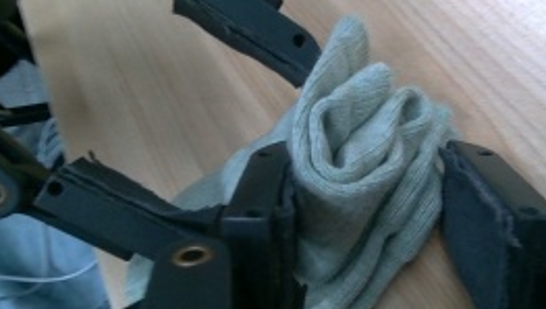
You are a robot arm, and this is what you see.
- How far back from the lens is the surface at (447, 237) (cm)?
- ~8.8 cm
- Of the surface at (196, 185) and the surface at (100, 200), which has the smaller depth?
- the surface at (100, 200)
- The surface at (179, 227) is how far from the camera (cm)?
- ~9.6 cm
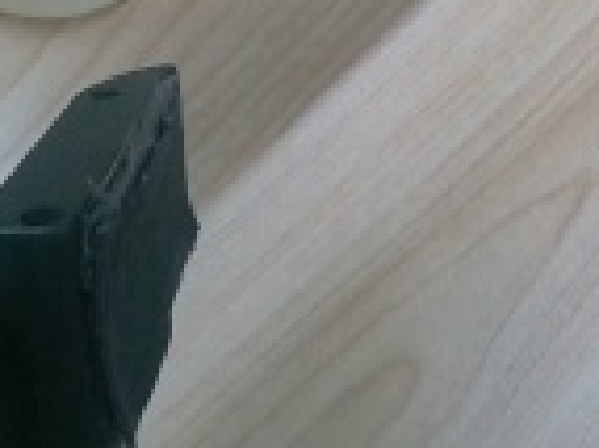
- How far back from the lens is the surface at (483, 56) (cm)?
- ~18.1 cm
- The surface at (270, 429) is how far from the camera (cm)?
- ~16.3 cm
